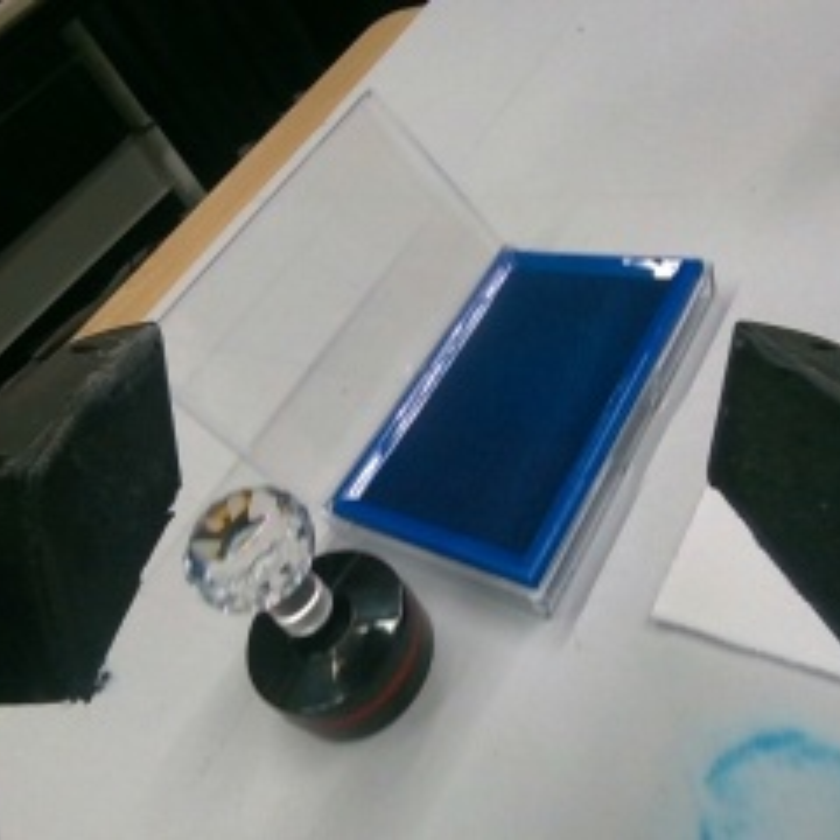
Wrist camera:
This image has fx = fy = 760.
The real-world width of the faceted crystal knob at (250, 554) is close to 3.0 centimetres.
